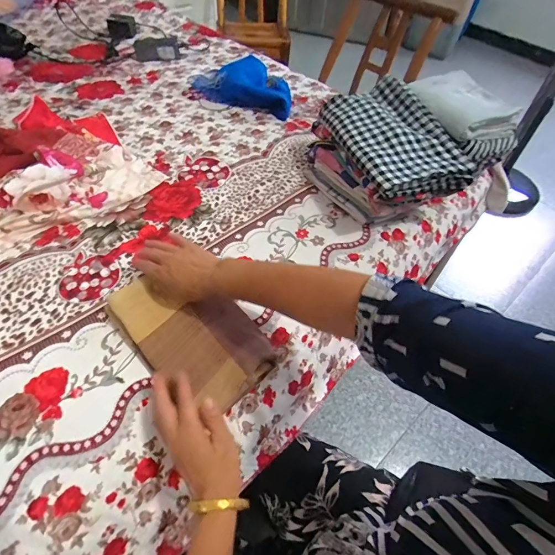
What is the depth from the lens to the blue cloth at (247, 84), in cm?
95.6
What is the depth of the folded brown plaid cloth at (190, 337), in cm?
46.4
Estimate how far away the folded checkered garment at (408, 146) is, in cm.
61.9
